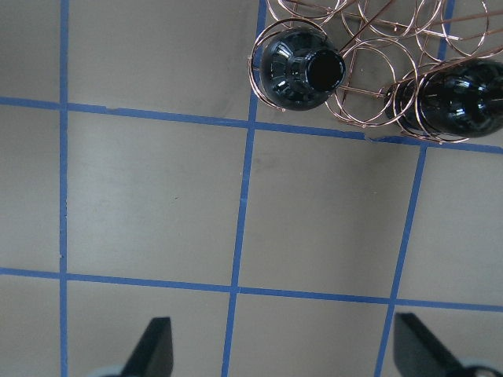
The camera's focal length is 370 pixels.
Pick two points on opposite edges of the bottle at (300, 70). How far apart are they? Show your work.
True span ≈ 7.2 cm
Endpoints: (278, 33), (321, 104)
Apparent span = sqrt((321 - 278)^2 + (104 - 33)^2) = 83 px
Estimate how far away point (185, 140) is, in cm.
48.7
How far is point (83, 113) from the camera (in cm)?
47.5
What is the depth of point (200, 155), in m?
0.492
